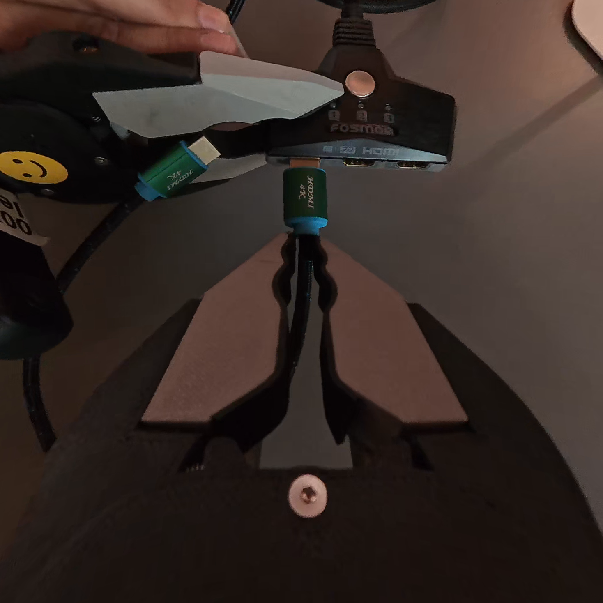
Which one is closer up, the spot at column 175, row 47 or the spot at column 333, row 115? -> The spot at column 175, row 47
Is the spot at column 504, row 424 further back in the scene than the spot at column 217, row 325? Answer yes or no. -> No
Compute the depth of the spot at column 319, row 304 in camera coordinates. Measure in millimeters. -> 115 mm
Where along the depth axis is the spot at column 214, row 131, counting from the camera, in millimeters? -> 165 mm
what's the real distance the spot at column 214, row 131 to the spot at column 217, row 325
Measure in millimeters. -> 126 mm
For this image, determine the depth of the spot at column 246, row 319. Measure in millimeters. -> 90 mm
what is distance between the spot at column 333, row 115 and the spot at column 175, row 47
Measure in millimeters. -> 71 mm
